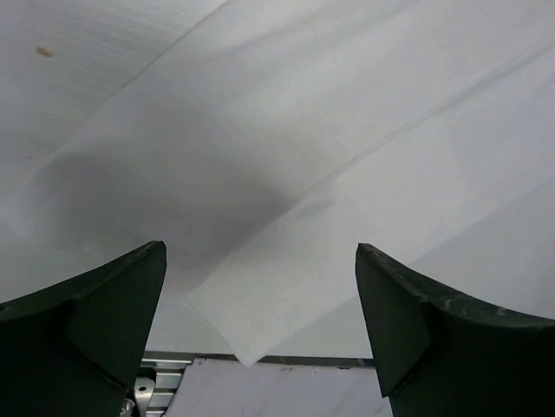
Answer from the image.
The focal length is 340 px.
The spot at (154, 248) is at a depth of 137 millimetres.
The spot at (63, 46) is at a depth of 152 millimetres.
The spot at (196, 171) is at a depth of 198 millimetres.
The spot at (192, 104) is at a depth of 178 millimetres.
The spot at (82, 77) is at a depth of 160 millimetres.
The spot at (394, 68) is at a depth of 192 millimetres.
